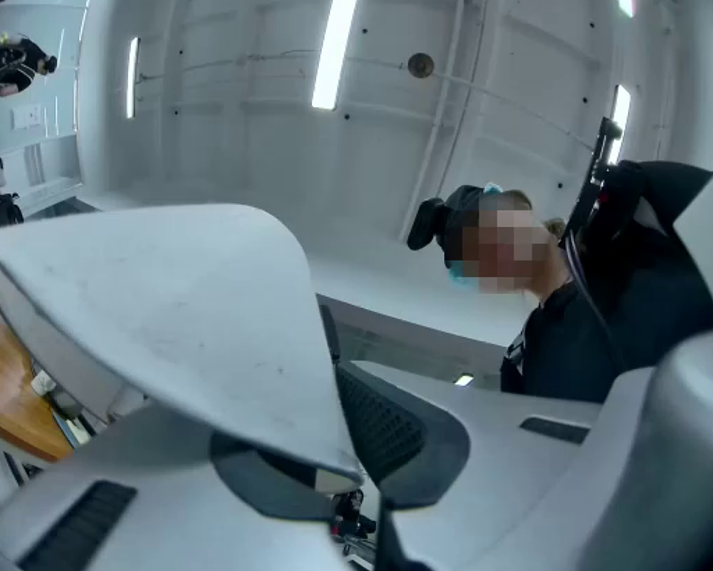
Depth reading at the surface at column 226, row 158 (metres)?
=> 2.28 meters
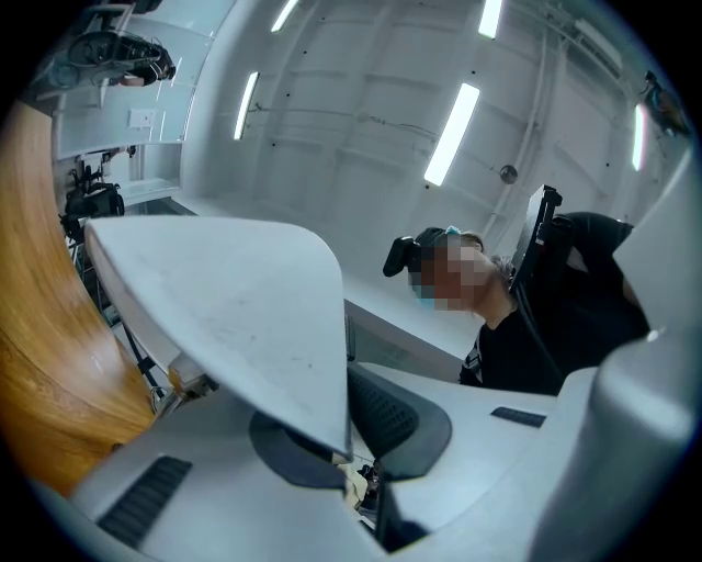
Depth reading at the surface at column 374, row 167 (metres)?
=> 2.10 meters
